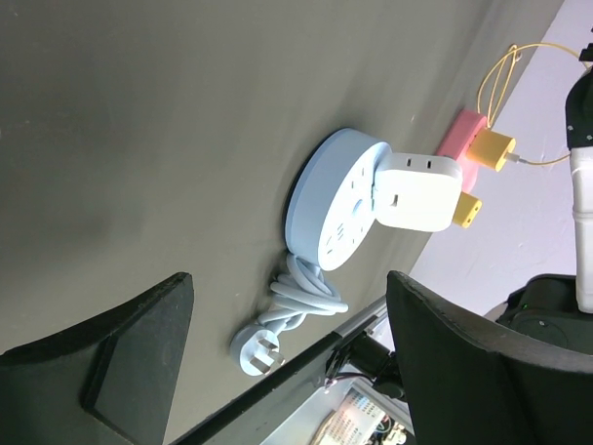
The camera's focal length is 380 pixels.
A tool is carried from the pink socket block near (468, 123) straight over to the plug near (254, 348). Does it head right or left in the picture?
left
Would the plug need a longer hook than the pink socket block near (468, 123) to pull it in to the camera?
no
With a barrier placed midway between the plug and the pink socket block near (468, 123), which side of it in the image, left or right, would the arm reach to grab the plug?
left
